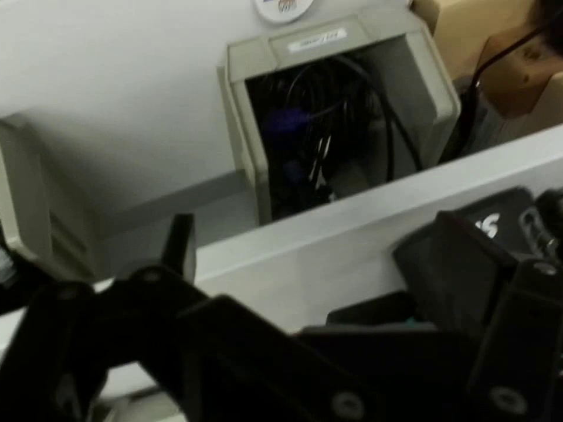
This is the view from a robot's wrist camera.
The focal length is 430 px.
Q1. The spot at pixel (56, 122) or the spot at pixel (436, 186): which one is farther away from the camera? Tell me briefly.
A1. The spot at pixel (56, 122) is more distant.

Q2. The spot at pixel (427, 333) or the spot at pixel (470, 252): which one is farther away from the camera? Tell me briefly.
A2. The spot at pixel (470, 252) is more distant.

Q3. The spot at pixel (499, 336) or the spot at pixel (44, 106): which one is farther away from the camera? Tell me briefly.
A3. The spot at pixel (44, 106) is more distant.

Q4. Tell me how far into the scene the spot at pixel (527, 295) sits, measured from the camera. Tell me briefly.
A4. Its depth is about 9.6 cm.

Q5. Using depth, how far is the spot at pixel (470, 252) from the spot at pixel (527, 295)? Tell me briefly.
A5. The distance is about 3.7 cm.

